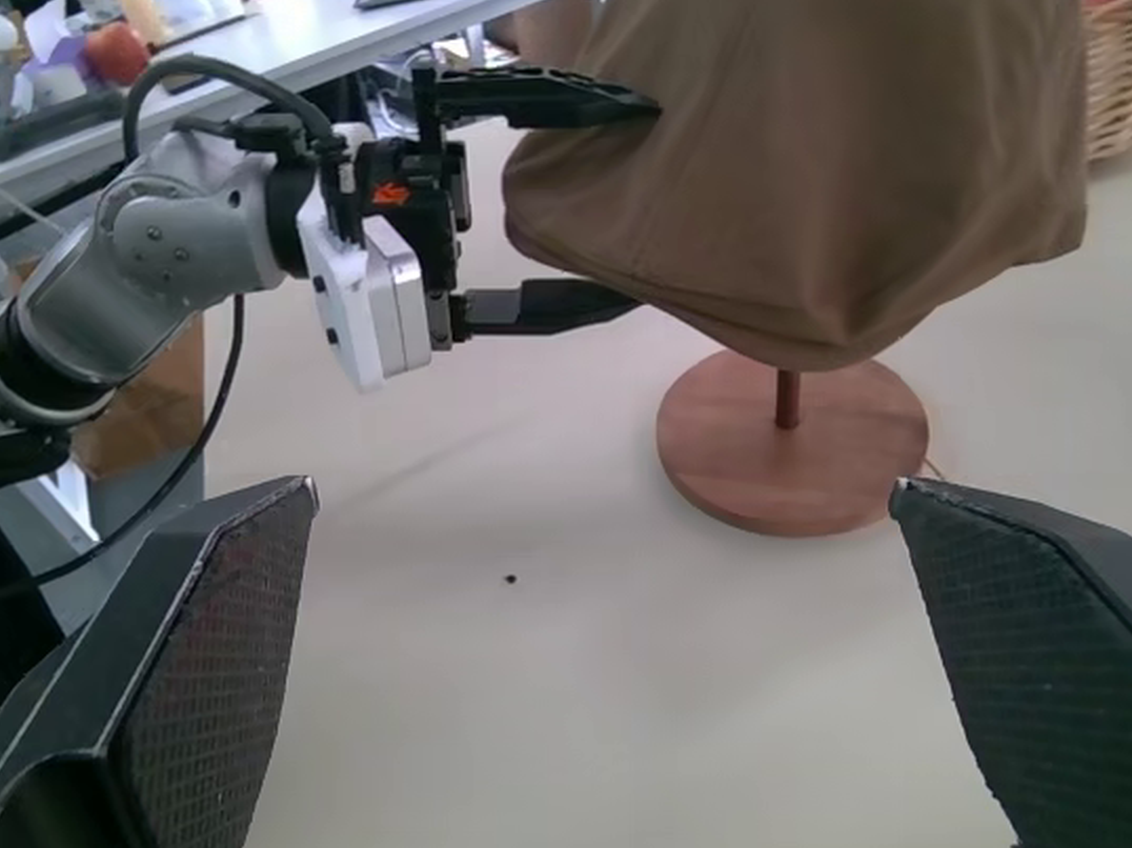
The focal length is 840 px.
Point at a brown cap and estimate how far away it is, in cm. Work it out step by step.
Location: (832, 146)
Opposite edges: (514, 152), (1086, 152)
Apparent size = 1086 - 514 = 572 px
Physical size ≈ 21.1 cm
Depth = focal length · physical size / apparent size = 840 · 21.1 / 572 = 31.0 cm
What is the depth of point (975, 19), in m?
0.265
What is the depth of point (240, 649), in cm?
7.7
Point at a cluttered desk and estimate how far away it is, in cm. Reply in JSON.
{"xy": [76, 102], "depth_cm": 106.7}
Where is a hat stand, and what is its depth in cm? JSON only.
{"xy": [792, 447], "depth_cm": 43.9}
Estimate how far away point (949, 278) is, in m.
0.293
